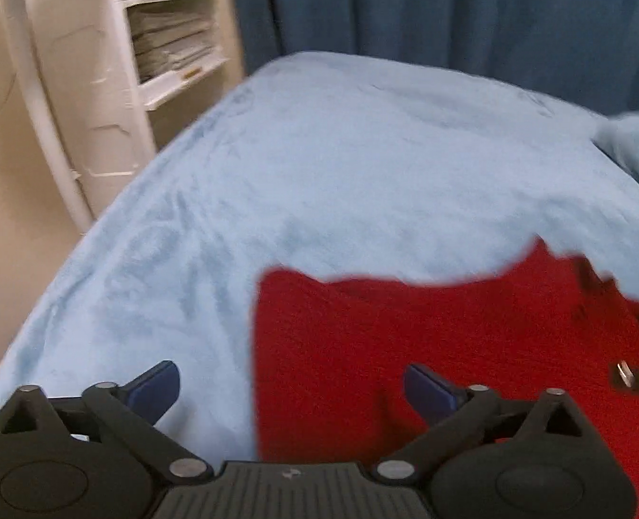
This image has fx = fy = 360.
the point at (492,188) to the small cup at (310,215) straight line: Not visible.
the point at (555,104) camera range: 756 mm.
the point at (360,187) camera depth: 380 mm.
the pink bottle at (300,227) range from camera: Not visible.
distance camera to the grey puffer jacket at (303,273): No grey puffer jacket in view.
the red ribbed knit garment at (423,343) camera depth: 195 mm.
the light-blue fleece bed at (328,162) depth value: 421 mm.
